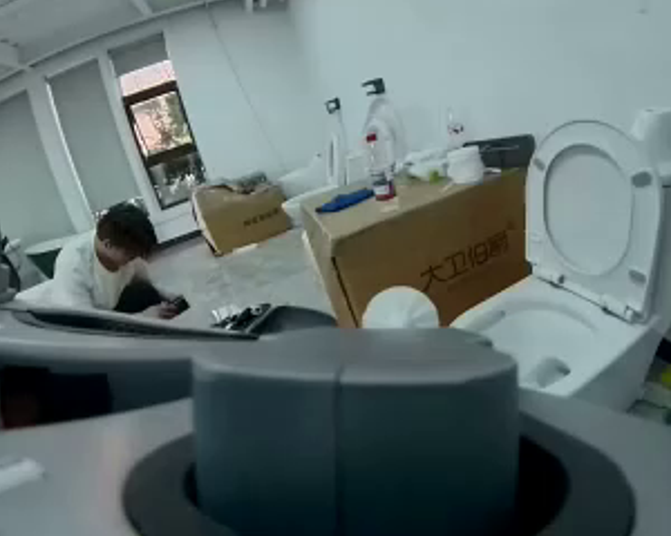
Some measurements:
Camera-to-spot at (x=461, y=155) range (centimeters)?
Roughly 94.5 cm
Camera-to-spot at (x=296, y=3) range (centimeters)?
Roughly 296.8 cm
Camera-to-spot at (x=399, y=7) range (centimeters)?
Roughly 138.6 cm
